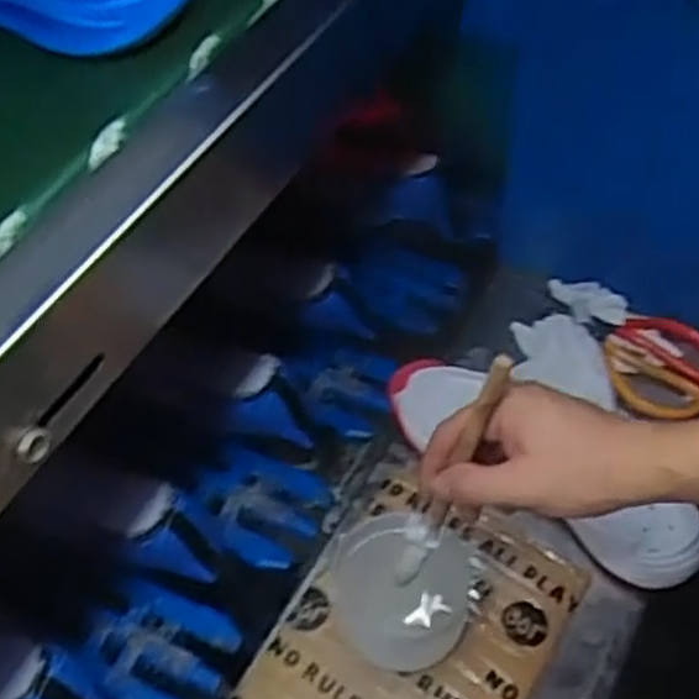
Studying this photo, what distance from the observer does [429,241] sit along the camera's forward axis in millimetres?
1071

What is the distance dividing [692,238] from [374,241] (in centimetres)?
33.7

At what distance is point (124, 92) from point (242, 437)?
410 millimetres

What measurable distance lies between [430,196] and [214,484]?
1.281 feet

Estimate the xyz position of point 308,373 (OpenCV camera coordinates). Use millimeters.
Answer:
(-41, 24, 951)

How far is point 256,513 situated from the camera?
826mm

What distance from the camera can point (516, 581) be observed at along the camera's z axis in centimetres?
73.3

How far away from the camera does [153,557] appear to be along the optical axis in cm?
74.4

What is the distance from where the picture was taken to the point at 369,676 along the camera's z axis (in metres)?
0.69

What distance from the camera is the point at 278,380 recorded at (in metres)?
0.81

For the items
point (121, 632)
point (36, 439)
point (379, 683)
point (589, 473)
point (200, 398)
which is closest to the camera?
point (36, 439)

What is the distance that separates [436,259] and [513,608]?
1.533 feet

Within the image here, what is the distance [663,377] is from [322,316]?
0.32m

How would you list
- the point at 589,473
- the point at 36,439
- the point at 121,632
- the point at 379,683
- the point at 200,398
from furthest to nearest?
1. the point at 200,398
2. the point at 121,632
3. the point at 379,683
4. the point at 589,473
5. the point at 36,439

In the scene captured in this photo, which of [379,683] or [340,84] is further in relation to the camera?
[340,84]

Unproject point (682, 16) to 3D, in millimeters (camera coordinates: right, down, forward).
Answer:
(246, -246, 688)

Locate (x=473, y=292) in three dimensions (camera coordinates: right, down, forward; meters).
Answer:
(0.127, -0.059, 0.966)

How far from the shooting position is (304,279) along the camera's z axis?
36.01 inches

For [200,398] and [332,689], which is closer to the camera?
[332,689]

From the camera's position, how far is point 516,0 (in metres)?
0.80

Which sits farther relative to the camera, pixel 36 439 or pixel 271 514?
pixel 271 514

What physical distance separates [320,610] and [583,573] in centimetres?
20.4

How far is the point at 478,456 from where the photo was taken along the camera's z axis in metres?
0.55
